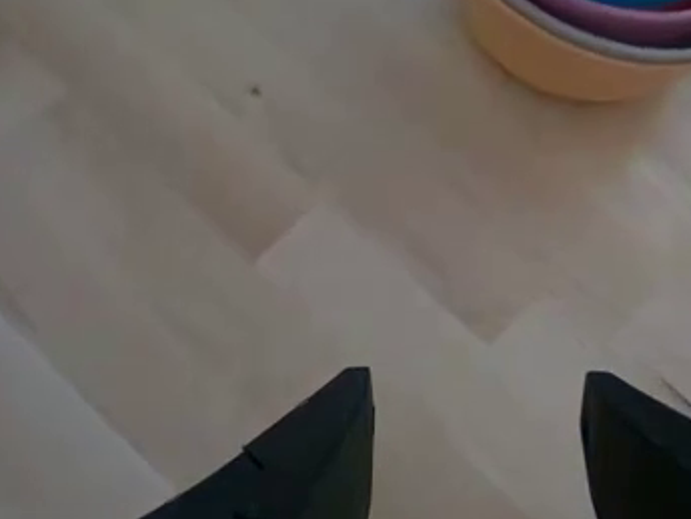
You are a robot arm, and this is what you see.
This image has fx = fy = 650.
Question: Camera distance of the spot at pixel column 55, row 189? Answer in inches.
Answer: ~12 inches

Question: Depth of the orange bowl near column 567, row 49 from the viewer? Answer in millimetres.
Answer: ~263 millimetres

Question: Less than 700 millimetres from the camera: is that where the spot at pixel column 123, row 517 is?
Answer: yes

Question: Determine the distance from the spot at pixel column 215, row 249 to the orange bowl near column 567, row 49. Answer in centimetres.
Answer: ~17 centimetres

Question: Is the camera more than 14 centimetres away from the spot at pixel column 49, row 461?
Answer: yes

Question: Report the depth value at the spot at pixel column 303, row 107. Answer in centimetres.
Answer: ~32 centimetres

